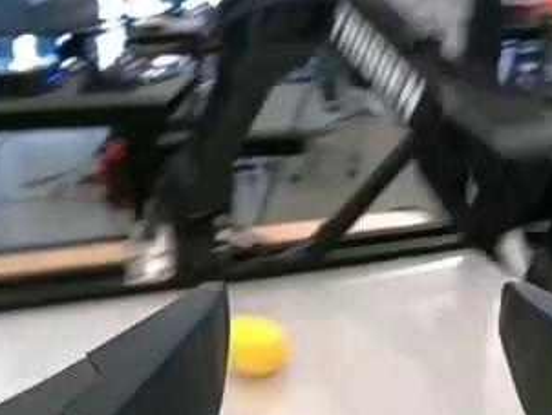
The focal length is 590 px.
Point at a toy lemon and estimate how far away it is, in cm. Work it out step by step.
Location: (260, 350)
Edges: (256, 377), (261, 317)
Size in the image = sqrt((261 - 256)^2 + (377 - 317)^2) = 60 px
Physical size: about 5.4 cm
Depth = focal length * physical size / size in the image = 590 * 5.4 / 60 = 53.1 cm
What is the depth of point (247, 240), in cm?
76.5
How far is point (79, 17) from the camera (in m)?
1.452
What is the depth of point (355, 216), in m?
0.747
